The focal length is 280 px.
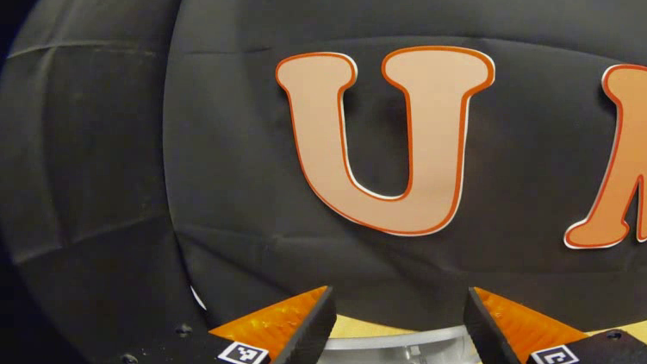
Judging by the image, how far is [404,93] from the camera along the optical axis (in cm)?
32.3

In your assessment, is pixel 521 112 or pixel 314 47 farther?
pixel 314 47

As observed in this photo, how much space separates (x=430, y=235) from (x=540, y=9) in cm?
43.6

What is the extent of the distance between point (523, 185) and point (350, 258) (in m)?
0.35

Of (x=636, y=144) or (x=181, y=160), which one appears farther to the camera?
(x=181, y=160)

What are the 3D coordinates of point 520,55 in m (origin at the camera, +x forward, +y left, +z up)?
(0.253, -0.246, 0.188)

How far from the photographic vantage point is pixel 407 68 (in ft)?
0.99

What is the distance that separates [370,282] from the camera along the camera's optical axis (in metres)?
0.52

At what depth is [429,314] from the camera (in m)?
0.49

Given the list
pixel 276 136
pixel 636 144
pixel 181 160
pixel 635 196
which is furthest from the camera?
pixel 181 160

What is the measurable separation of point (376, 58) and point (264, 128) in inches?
10.01

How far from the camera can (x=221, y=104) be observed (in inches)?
20.31

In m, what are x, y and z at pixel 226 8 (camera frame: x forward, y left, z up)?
(0.468, 0.249, 0.409)

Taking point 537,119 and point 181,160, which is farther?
point 181,160

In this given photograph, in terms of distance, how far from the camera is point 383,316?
1.818 ft

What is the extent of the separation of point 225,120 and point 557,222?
624 mm

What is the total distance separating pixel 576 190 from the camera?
0.868ft

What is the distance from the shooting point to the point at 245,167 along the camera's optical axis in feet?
1.77

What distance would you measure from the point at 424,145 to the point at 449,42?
6.67 inches

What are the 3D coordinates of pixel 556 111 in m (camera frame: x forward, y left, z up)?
(0.248, -0.294, 0.100)

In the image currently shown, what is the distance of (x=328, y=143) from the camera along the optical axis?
45.4cm

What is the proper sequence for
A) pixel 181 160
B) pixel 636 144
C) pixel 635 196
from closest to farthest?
pixel 636 144
pixel 635 196
pixel 181 160
